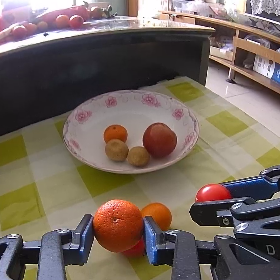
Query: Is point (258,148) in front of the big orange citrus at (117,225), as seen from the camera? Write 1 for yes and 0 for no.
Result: 0
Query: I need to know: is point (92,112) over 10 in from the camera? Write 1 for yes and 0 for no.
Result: 1
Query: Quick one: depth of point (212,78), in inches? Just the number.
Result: 56.3
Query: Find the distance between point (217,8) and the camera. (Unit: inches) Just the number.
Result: 53.8
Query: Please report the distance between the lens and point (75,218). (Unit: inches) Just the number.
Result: 8.8
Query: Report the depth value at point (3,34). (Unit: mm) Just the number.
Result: 376
